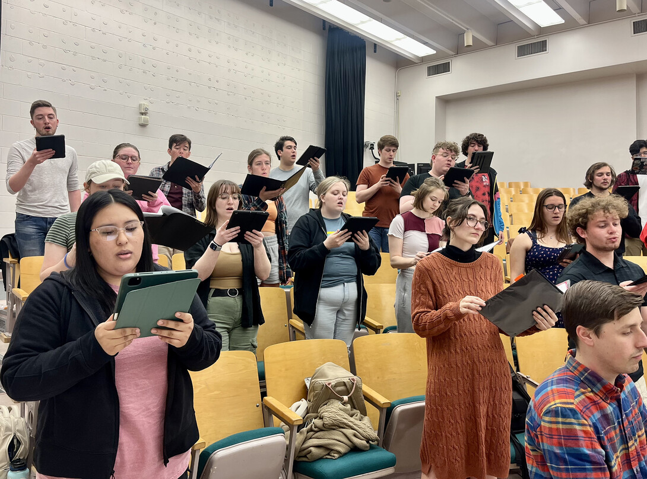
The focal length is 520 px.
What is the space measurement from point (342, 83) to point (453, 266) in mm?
7069

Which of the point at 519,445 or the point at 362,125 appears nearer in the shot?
the point at 519,445

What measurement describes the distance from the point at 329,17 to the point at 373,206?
487 cm

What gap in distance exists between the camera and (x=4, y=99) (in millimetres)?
4949

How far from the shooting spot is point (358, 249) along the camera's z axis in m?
2.79

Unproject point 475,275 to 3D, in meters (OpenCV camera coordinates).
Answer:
(0.60, 0.14, 2.04)

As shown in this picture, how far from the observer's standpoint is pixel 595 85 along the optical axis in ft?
28.9

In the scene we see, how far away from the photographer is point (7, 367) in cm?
111

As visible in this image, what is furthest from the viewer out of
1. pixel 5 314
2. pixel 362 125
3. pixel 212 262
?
pixel 362 125

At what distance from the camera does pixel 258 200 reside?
121 inches

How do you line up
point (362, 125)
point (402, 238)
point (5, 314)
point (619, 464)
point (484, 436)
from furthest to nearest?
point (362, 125) → point (5, 314) → point (402, 238) → point (484, 436) → point (619, 464)

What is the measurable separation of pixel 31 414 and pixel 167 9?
5591 millimetres

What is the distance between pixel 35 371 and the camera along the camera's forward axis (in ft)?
3.52

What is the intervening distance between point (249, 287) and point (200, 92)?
16.4 ft

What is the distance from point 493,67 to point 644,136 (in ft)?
9.06

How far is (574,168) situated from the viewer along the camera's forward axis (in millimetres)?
9078

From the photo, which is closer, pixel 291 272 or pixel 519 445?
pixel 519 445

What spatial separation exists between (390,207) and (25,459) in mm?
2769

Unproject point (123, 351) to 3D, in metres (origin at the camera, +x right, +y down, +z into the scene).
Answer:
(-0.47, 0.26, 1.21)

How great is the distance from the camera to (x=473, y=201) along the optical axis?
2068 millimetres

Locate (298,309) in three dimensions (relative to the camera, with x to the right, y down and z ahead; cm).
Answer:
(-13, 37, 272)

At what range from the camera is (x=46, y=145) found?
9.75ft

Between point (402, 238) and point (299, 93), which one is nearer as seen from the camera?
point (402, 238)
